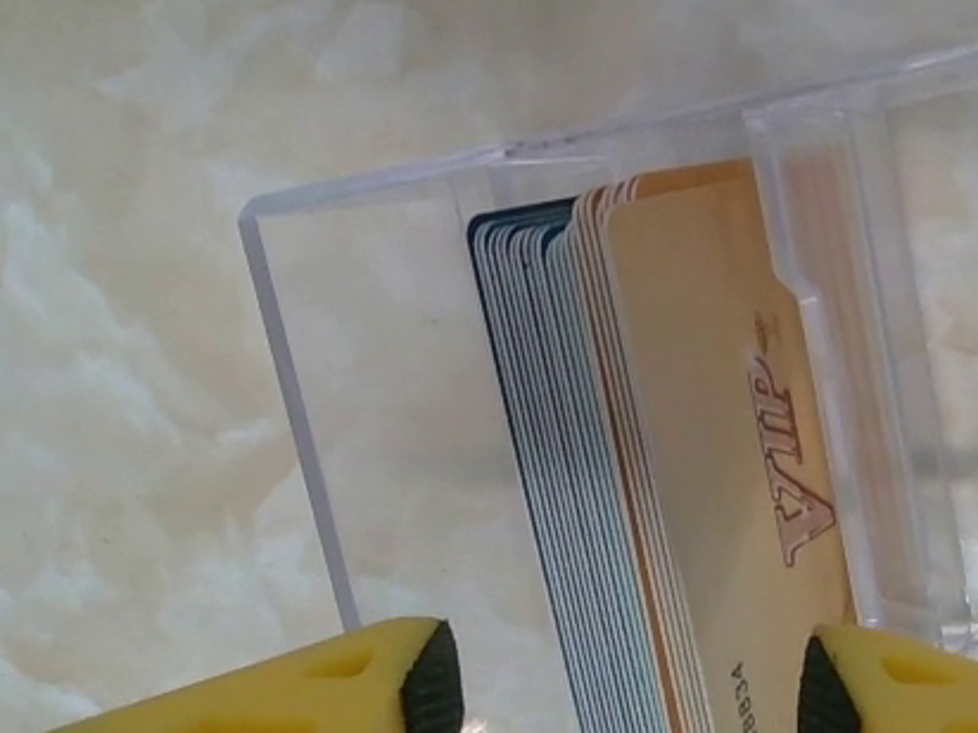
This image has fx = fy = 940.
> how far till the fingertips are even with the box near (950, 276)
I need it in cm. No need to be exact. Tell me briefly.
Roughly 8 centimetres ahead of the tips.
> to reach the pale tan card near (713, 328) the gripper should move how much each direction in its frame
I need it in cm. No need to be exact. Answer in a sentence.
That's 1 centimetre to the right, 2 centimetres up and 3 centimetres forward.
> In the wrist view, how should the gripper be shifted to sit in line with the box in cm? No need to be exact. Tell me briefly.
Just 6 centimetres to the right and 1 centimetre up.
